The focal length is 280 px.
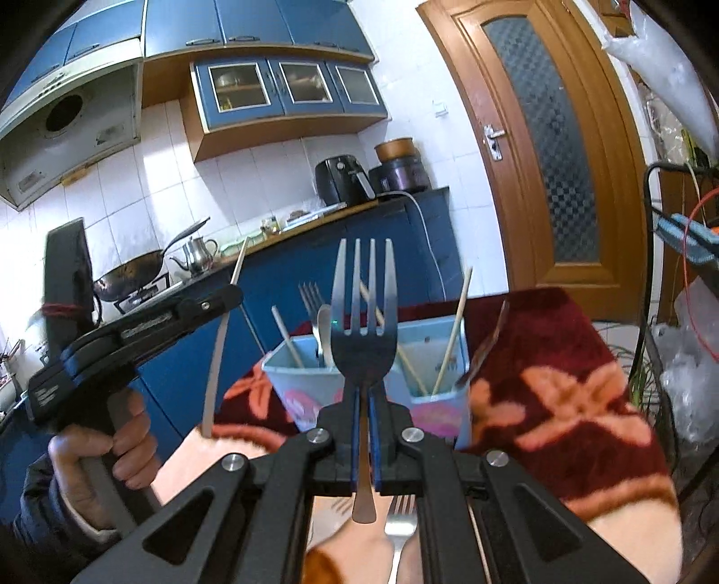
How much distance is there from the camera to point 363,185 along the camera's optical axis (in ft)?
3.826

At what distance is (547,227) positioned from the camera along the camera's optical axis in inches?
41.17

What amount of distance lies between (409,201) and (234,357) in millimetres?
1000

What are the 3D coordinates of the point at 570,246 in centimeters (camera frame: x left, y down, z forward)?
(-100.1, -31.1, 101.0)

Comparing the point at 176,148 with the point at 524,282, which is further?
the point at 524,282

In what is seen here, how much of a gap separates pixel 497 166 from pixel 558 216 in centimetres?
37.2

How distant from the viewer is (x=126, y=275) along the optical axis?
2.027ft

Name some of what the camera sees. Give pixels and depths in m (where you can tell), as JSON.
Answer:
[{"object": "metal fork", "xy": [365, 353], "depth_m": 0.105}, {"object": "white chopstick", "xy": [216, 360]}]

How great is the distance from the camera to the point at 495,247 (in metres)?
1.368

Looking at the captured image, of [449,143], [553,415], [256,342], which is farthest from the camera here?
[449,143]

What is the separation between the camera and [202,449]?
1.006 ft

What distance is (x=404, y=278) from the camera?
1225 mm

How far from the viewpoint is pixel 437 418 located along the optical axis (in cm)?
20.7

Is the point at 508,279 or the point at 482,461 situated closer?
the point at 482,461

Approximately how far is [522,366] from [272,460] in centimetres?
29.9

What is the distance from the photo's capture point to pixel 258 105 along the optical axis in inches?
34.09

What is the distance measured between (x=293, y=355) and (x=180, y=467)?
0.793 ft

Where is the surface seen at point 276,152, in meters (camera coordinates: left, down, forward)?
(0.451, -0.853, 1.254)
